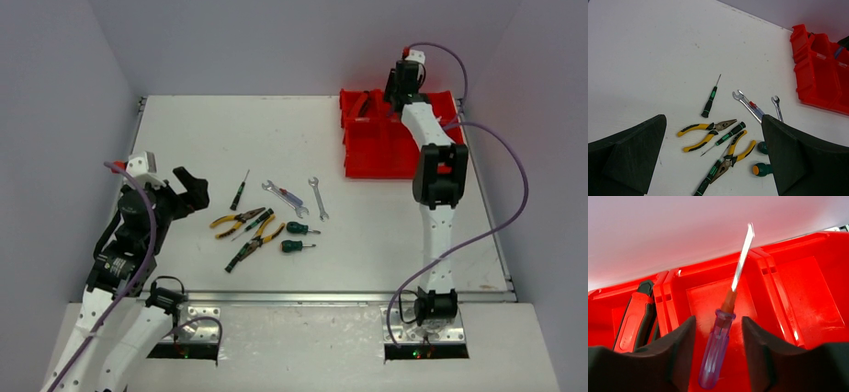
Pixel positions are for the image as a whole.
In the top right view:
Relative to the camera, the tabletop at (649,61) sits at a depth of 0.42 meters.
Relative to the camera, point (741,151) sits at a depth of 0.42 meters.
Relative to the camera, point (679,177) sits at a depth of 0.35 meters.
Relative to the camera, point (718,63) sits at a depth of 0.50 meters.
